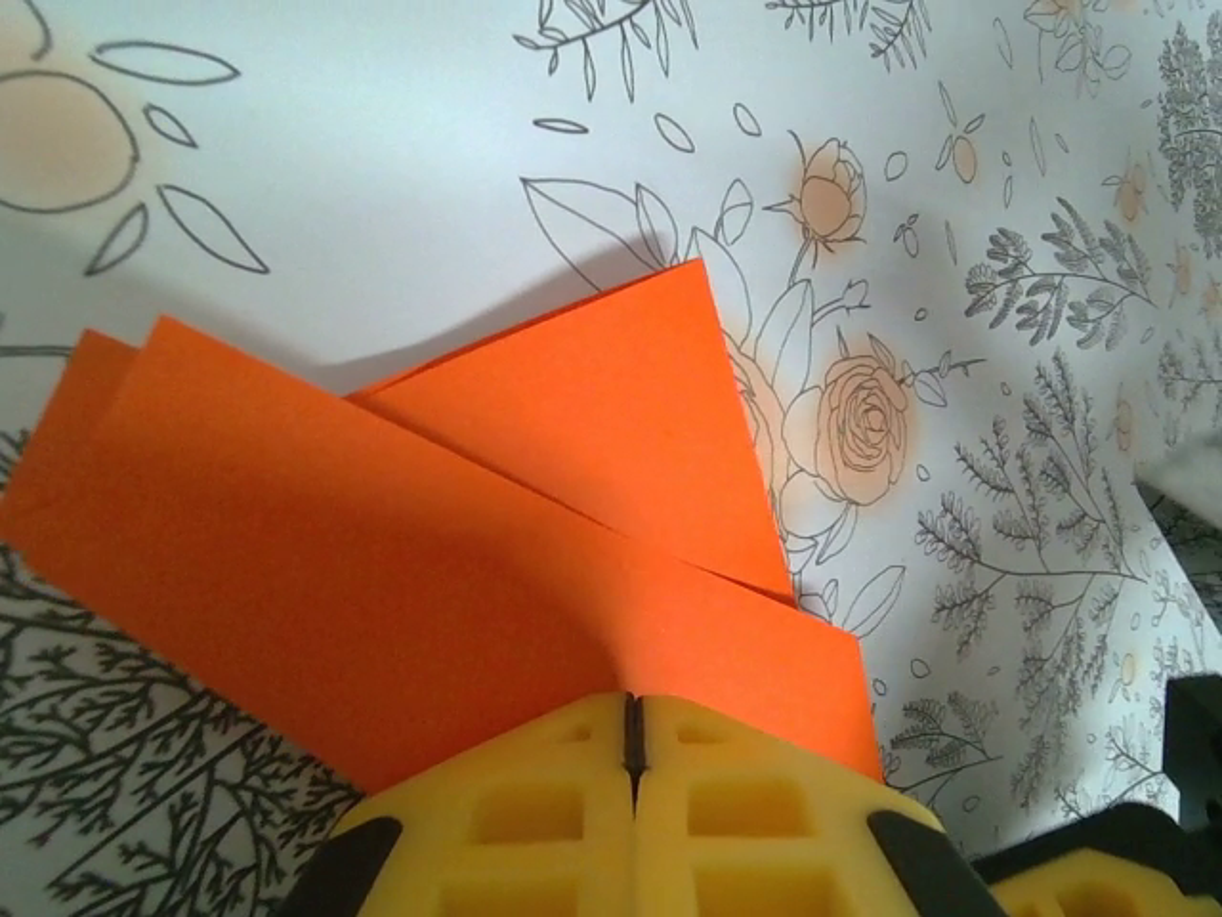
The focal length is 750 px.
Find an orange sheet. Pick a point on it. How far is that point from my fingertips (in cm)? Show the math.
Where the fingertips would meet: at (631, 732), depth ≈ 9.4 cm
Orange sheet: at (379, 593), depth ≈ 7.1 cm
Ahead = object depth - fingertip depth = 7.1 - 9.4 = -2.3 cm
Right of the fingertips ≈ -2.4 cm
Down from the fingertips ≈ -2.2 cm
Total distance = √(ahead² + right² + down²) = √((-2.3)² + (-2.4)² + (-2.2)²) = 4.0 cm
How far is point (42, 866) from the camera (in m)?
0.061
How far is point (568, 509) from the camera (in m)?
0.083
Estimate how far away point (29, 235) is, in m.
0.060
